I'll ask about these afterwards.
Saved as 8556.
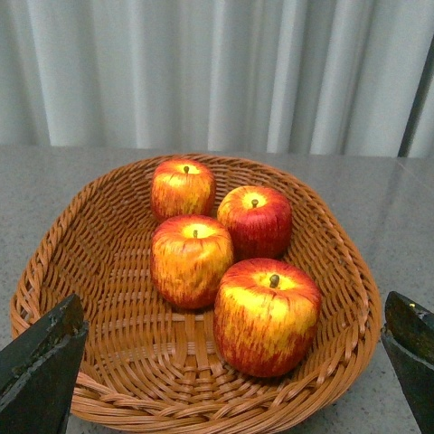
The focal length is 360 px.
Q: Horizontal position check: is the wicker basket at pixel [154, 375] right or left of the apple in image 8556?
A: left
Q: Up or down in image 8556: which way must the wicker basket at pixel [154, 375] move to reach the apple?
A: up
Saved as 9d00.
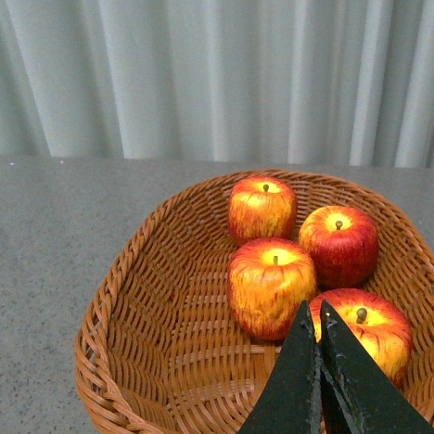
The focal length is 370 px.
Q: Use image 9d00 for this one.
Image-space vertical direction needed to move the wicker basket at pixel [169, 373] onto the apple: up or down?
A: up
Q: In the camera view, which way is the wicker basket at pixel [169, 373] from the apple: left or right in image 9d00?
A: left
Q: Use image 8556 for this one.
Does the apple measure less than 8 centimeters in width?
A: yes
